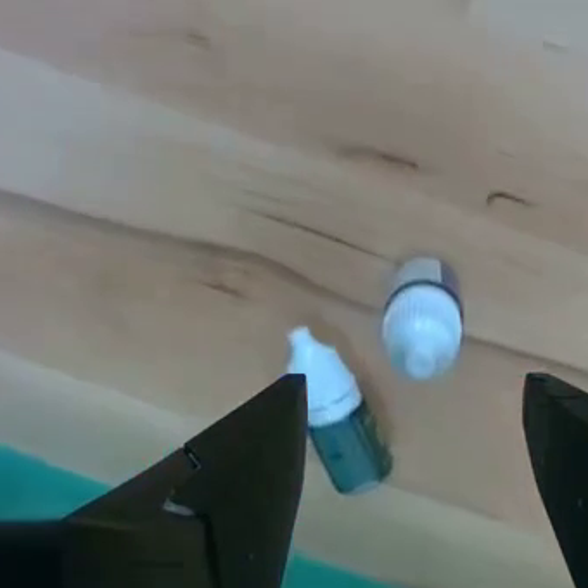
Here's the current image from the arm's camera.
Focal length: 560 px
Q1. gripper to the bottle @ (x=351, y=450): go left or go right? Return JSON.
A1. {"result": "left"}

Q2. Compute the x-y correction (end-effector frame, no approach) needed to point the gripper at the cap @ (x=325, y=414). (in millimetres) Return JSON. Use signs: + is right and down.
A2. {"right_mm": -23, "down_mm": 24}

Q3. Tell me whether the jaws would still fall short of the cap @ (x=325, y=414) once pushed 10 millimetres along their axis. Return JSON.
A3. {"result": true}

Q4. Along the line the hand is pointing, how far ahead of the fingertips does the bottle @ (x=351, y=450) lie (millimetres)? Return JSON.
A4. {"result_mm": 34}

